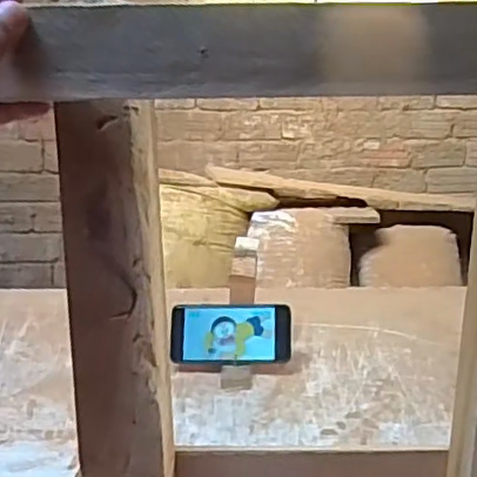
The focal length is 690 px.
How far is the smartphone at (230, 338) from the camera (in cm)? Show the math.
Edge pixels: (170, 334), (291, 334)
Real size across the view ≈ 16.7 cm
Size in pixels = 291 − 170 = 121 px
Depth = focal length × real size / size in pixels = 690 × 16.7 / 121 = 95.2 cm
